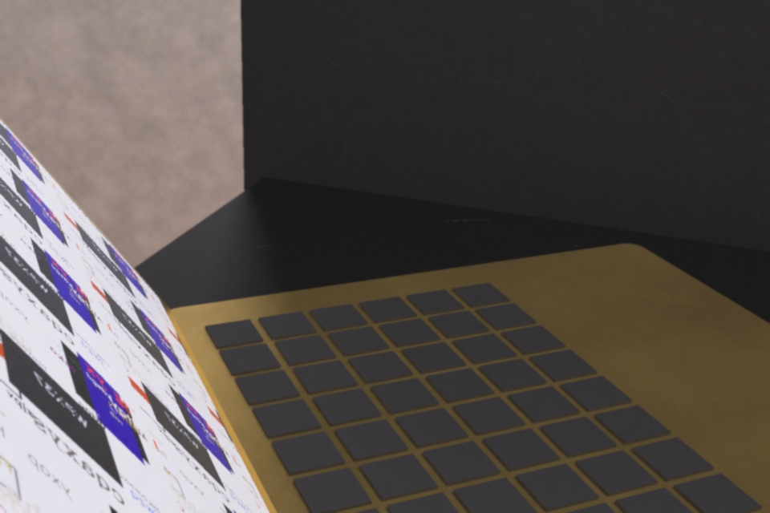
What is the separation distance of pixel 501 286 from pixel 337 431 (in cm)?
12.1

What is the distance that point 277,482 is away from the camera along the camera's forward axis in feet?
0.897

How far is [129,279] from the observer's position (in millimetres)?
320

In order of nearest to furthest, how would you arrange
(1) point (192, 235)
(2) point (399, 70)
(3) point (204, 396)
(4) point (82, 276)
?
1. (4) point (82, 276)
2. (3) point (204, 396)
3. (1) point (192, 235)
4. (2) point (399, 70)

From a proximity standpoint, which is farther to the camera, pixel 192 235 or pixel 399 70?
pixel 399 70

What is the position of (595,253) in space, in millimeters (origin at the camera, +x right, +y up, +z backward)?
(88, 1, -428)

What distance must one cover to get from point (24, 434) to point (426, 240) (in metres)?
0.347

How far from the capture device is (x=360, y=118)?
0.511 meters

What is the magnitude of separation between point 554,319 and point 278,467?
5.19 inches

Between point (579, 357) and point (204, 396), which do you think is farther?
point (579, 357)

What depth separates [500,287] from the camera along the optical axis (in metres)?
0.394

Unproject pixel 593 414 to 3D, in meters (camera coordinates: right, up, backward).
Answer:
(0.063, -0.048, -0.311)

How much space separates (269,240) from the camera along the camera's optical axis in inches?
18.14

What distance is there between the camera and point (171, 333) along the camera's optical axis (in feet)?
1.044

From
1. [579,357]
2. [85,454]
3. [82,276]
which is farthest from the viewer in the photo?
[579,357]

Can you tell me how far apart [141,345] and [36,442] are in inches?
4.90

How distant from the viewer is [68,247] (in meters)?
0.258

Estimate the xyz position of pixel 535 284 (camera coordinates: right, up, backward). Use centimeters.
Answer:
(5.8, -1.1, -39.7)

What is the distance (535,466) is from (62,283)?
0.139 m

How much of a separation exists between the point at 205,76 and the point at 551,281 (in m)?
1.958

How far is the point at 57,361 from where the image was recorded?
167mm

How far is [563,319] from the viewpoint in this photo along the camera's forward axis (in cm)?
37.0

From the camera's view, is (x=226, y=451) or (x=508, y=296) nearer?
(x=226, y=451)
